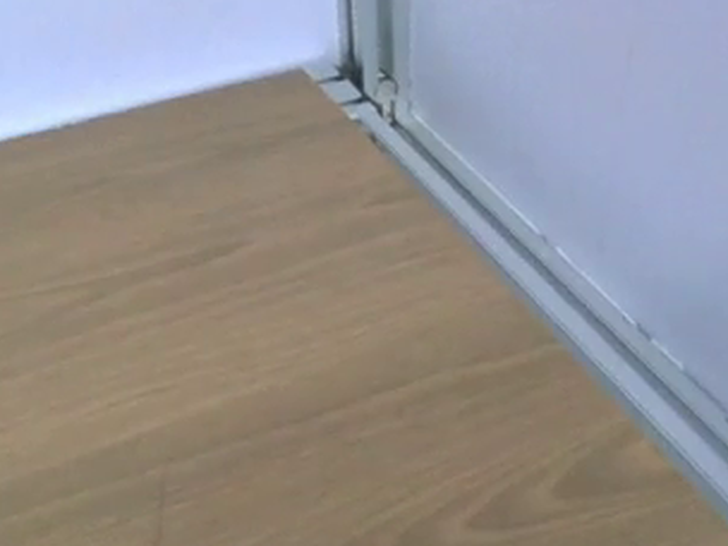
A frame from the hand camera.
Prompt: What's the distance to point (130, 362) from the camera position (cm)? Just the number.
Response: 31.9

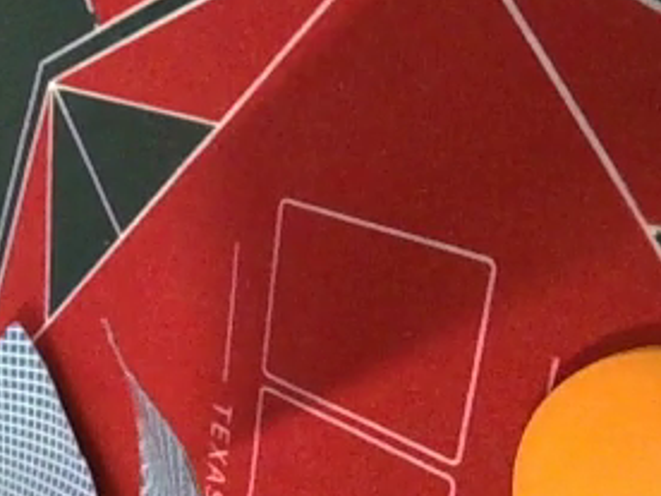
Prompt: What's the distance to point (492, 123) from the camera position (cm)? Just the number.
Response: 14.3

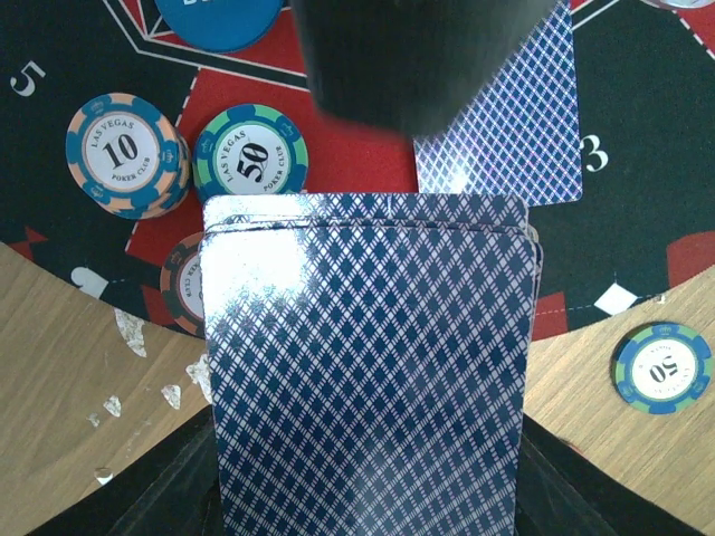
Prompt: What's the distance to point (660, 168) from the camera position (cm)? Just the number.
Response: 16.7

